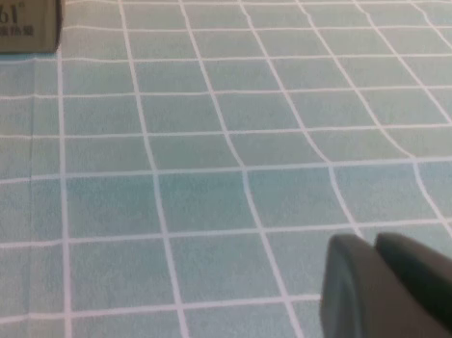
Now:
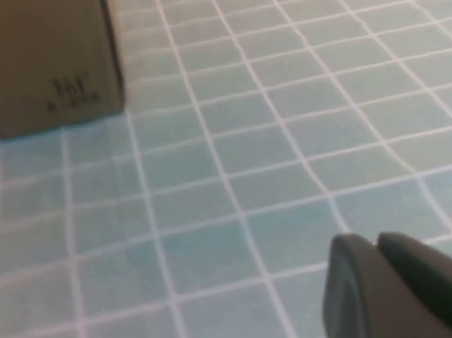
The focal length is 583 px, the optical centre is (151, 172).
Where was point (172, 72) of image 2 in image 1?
[114, 26]
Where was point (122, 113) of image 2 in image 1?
[54, 54]
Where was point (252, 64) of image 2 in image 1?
[195, 33]
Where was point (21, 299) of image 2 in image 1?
out of view
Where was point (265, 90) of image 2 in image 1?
[202, 60]
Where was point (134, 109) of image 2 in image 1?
[67, 53]
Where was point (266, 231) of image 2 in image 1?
[175, 191]
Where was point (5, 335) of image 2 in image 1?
out of view
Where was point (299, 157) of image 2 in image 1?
[222, 128]
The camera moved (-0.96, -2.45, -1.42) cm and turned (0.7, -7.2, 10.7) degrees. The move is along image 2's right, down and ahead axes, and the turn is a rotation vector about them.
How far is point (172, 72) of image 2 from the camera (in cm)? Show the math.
In image 1: (114, 26)
Lens distortion: small
Without the rotation = (114, 26) rotated by (-0.7, 7.2, -10.7) degrees = (161, 36)
Parallax in y = 36 - 72 = -36 px
Pixels from centre = 36 - 172 = -136 px
Depth = (focal length · move down - pixels from centre · move ahead) / parallax = (583 · (-2.45) - (-136) · (-1.42)) / (-36) = (-1428.35 - 193.12) / (-36) = -1621.47 / (-36) = 45.0 cm
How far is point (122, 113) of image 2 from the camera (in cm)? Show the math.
In image 1: (54, 54)
Lens distortion: small
Without the rotation = (54, 54) rotated by (-0.7, 7.2, -10.7) degrees = (109, 76)
Parallax in y = 76 - 113 = -37 px
Pixels from centre = 76 - 172 = -96 px
Depth = (focal length · move down - pixels from centre · move ahead) / parallax = (583 · (-2.45) - (-96) · (-1.42)) / (-37) = (-1428.35 - 136.32) / (-37) = -1564.67 / (-37) = 42.3 cm
